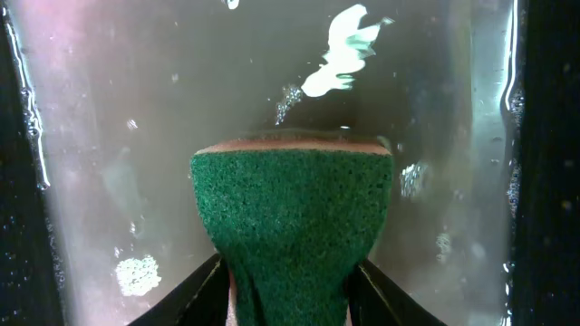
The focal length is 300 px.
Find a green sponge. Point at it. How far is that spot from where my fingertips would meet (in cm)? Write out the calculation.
Where the fingertips would meet: pixel (286, 269), depth ≈ 9.5 cm
Green sponge: pixel (293, 203), depth ≈ 7.8 cm
Ahead = object depth - fingertip depth = 7.8 - 9.5 = -1.7 cm
Right of the fingertips ≈ 0.2 cm
Down from the fingertips ≈ -2.4 cm
Distance = sqrt(ahead^2 + right^2 + down^2) = sqrt((-1.7)^2 + 0.2^2 + (-2.4)^2) = 2.9 cm
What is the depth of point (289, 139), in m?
0.10
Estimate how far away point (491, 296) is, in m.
0.10
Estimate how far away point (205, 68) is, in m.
0.10
